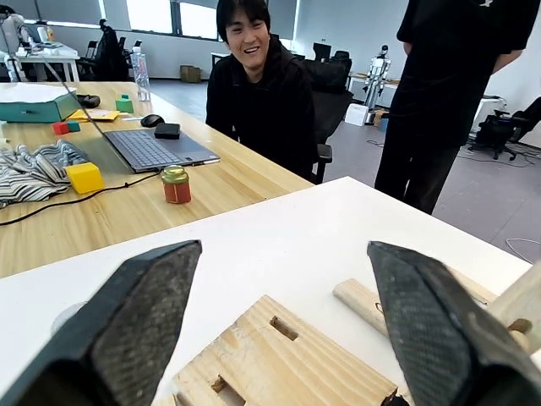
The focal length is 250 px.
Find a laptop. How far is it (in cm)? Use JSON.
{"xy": [145, 152], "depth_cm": 72.8}
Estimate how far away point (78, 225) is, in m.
0.468
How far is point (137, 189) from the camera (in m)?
0.582
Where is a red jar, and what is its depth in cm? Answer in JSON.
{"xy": [175, 179], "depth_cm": 53.5}
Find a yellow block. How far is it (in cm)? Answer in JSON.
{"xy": [85, 177], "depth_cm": 54.3}
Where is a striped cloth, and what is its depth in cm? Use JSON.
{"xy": [35, 177], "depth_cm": 52.8}
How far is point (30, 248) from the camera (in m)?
0.410
